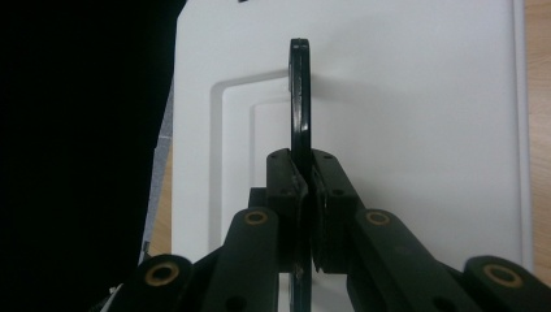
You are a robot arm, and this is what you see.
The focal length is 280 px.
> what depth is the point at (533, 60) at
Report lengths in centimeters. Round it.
23 centimeters
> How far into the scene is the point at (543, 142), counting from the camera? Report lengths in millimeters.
225 millimeters
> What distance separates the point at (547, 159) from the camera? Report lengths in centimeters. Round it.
22 centimeters
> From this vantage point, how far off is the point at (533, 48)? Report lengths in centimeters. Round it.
23 centimeters
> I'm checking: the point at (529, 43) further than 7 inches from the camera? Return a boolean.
true
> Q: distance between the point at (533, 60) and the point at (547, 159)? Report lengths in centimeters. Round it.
8 centimeters
